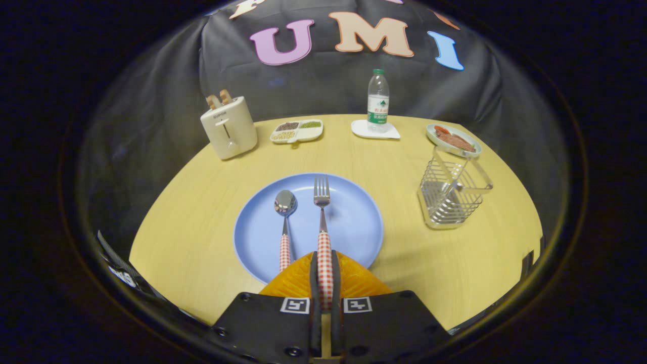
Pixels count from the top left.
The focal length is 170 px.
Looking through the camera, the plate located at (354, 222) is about 22.7 cm away.
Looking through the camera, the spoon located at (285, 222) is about 22.7 cm away.
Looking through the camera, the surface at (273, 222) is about 23.6 cm away.
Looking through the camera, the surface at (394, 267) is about 17.6 cm away.
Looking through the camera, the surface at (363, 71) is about 50.3 cm away.
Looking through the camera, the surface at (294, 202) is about 25.7 cm away.
